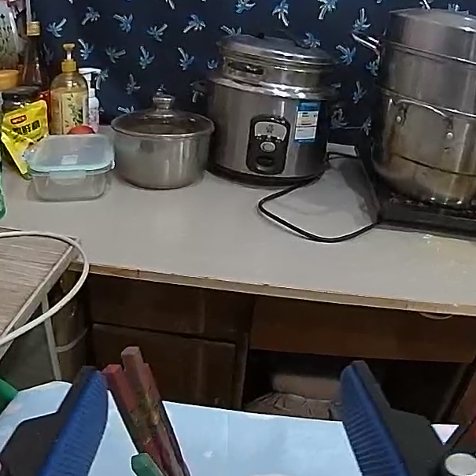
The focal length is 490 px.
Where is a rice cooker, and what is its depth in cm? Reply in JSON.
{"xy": [269, 94], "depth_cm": 81.2}
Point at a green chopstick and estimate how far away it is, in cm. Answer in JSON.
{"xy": [147, 470], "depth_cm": 18.2}
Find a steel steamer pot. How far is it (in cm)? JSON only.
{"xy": [453, 80], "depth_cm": 67.2}
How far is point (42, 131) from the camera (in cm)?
92.1
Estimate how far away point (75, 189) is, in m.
0.783
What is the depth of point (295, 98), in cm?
81.8
